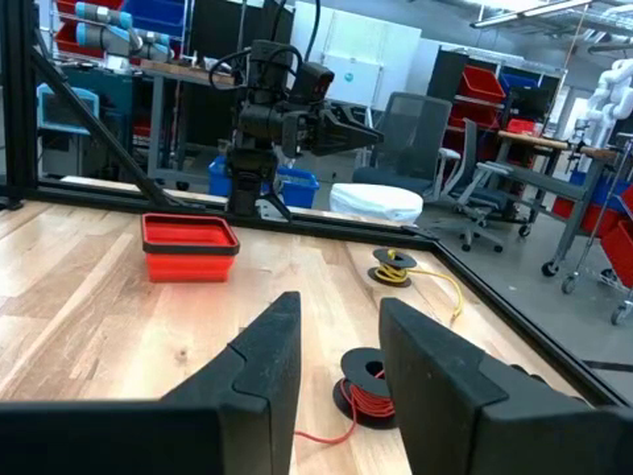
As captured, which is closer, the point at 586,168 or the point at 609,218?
the point at 609,218

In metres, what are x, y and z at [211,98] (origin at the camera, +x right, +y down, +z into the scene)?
(-0.830, -1.096, 3.345)

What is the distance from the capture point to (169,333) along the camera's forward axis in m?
0.415

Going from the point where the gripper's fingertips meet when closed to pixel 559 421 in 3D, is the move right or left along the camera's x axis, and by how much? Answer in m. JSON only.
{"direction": "right", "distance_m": 0.018}

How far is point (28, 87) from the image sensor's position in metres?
0.628

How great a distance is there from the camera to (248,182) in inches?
28.86

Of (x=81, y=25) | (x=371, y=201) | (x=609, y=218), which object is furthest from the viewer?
(x=609, y=218)

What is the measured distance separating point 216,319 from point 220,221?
0.190m

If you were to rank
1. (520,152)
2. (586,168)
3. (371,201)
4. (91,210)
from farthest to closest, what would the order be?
(520,152), (586,168), (371,201), (91,210)

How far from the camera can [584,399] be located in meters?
0.442

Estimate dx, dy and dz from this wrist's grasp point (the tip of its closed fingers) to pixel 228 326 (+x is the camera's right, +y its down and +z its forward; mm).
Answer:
(-100, 75, 339)

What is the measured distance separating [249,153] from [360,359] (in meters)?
0.431

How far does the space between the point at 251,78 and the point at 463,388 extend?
60.2cm

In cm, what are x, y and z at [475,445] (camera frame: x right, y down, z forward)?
(2.2, 2.9, 6.1)

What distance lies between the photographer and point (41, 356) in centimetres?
34.7

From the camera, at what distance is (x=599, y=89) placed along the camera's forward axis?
9.870ft

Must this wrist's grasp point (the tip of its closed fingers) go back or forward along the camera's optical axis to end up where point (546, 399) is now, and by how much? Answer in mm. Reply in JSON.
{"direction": "back", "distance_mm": 49}

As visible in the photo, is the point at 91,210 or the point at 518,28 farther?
the point at 518,28

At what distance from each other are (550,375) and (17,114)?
0.808 metres

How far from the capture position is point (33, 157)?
2.203 feet

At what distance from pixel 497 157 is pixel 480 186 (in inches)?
19.04

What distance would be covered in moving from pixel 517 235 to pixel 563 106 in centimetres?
171.2

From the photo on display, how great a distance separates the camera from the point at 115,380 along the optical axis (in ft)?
1.109

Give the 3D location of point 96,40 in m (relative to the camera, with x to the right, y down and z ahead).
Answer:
(-1.187, -1.064, 2.259)

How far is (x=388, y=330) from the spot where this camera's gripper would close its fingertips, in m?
0.017

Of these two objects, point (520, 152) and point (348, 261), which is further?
point (520, 152)

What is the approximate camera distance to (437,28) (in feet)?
16.168
